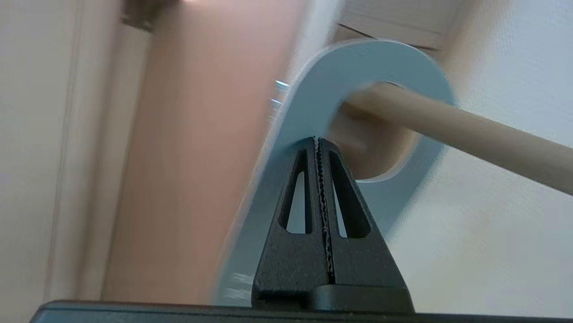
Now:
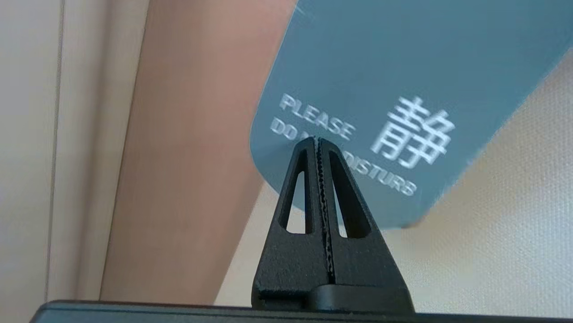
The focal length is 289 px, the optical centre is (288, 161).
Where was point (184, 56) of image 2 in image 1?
[169, 141]
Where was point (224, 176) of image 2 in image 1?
[202, 241]
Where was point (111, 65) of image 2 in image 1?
[107, 147]
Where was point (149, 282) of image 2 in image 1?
out of view
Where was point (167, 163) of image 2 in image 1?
[156, 228]
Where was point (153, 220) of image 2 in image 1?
[143, 279]
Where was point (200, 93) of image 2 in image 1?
[182, 172]
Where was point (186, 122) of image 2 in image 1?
[171, 195]
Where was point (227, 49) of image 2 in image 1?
[202, 140]
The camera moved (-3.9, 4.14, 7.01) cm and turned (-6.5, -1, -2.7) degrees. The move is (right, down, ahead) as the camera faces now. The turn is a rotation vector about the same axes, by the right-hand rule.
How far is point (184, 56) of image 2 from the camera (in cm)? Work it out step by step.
In image 1: (169, 141)
Lens distortion: small
Corrected for the turn = (169, 141) rotated by (6.5, 1, 2.7) degrees = (175, 102)
Disparity in y = 102 - 56 = 46 px
Pixels from centre = 102 - 161 = -59 px
Depth = (focal length × move down - pixels from centre × move ahead) / disparity = (289 × 4.14 - (-59) × 7.01) / 46 = (1196.46 - (-413.59)) / 46 = 1610.05 / 46 = 35.0 cm
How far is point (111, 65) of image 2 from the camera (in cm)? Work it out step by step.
In image 1: (107, 147)
Lens distortion: small
Corrected for the turn = (107, 147) rotated by (6.5, 1, 2.7) degrees = (113, 106)
Disparity in y = 106 - 65 = 41 px
Pixels from centre = 106 - 161 = -55 px
Depth = (focal length × move down - pixels from centre × move ahead) / disparity = (289 × 4.14 - (-55) × 7.01) / 41 = (1196.46 - (-385.55)) / 41 = 1582.01 / 41 = 38.6 cm
